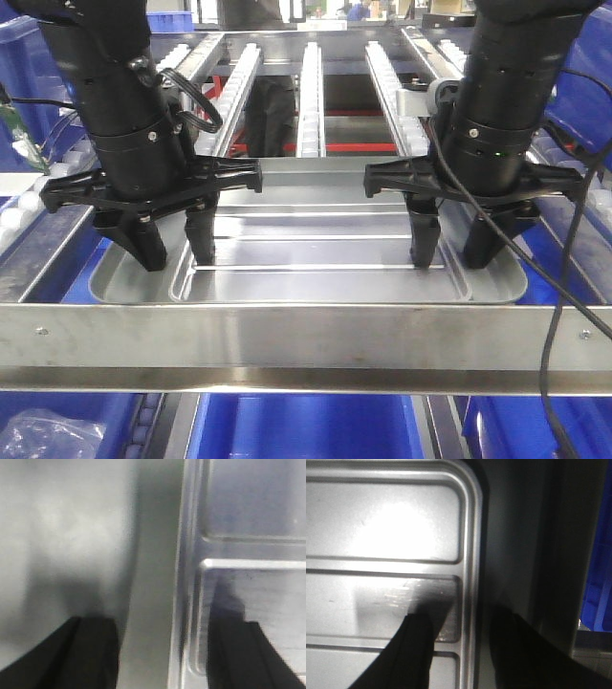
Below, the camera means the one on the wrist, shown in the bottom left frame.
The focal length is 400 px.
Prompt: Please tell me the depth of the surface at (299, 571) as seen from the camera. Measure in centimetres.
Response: 12.2 centimetres

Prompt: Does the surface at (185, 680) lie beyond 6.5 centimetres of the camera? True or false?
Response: True

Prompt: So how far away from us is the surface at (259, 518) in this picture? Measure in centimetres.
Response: 11.8 centimetres

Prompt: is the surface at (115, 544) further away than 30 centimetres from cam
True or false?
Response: False

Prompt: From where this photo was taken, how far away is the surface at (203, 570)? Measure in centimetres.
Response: 12.2 centimetres

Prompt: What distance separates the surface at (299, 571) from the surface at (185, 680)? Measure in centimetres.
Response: 5.1 centimetres

